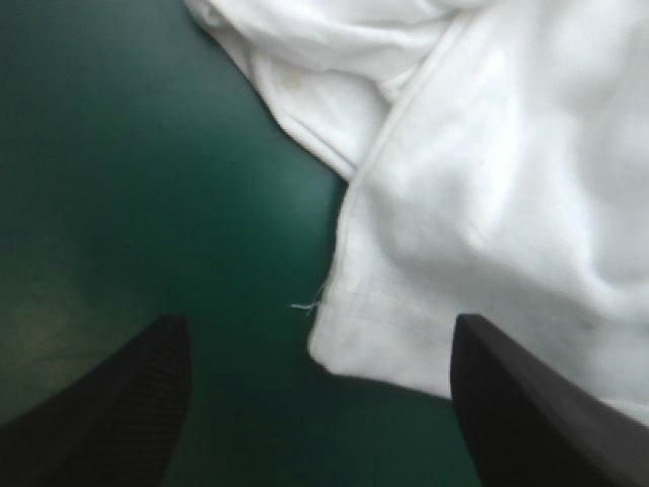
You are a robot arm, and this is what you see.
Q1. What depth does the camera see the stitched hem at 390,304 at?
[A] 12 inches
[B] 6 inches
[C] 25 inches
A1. [B] 6 inches

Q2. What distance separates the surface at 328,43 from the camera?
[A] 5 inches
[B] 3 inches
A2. [A] 5 inches

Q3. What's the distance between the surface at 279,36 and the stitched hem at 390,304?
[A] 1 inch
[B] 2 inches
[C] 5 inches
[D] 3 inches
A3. [D] 3 inches

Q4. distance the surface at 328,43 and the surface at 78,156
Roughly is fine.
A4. 3 inches

